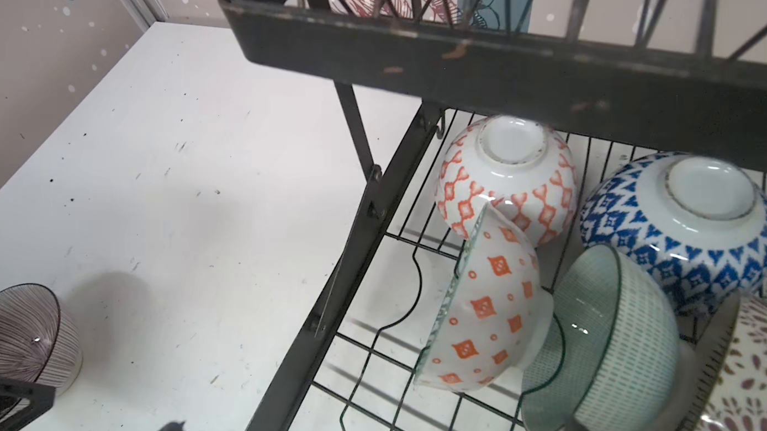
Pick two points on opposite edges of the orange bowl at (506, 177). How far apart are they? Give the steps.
Actual size ≈ 9.9 cm
Edges: (439, 173), (575, 185)
Apparent size = √((575 − 439)² + (185 − 173)²) = 137 px
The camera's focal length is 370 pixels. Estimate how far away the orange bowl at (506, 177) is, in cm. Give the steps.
Depth = focal length × actual size / apparent size = 370 × 9.9 / 137 = 26.7 cm
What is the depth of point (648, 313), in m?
0.172
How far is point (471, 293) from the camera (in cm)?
18.6
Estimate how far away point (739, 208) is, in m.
0.219
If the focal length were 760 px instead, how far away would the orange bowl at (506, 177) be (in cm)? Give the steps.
Depth = focal length × actual size / apparent size = 760 × 9.9 / 137 = 54.9 cm
